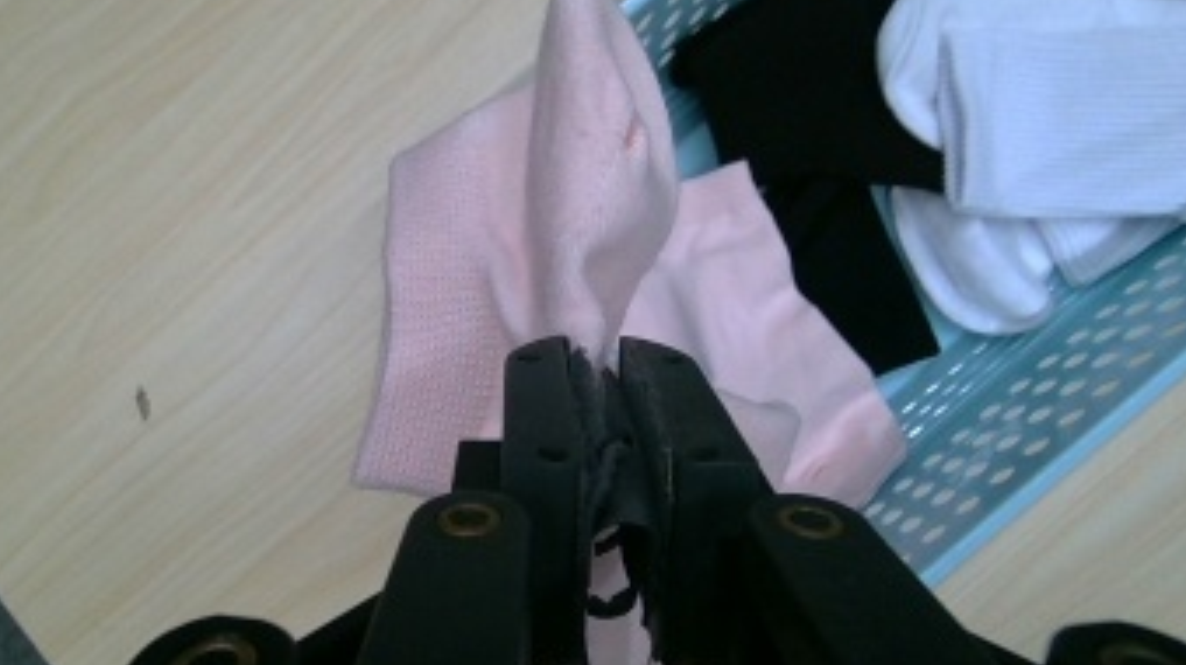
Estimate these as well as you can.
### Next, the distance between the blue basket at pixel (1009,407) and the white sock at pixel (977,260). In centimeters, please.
Roughly 6.0 cm.

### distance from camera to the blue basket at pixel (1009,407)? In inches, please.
Roughly 11.5 in.

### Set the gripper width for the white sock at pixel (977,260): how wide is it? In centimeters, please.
Roughly 4.0 cm.

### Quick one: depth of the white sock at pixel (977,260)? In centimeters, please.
Roughly 30.3 cm.

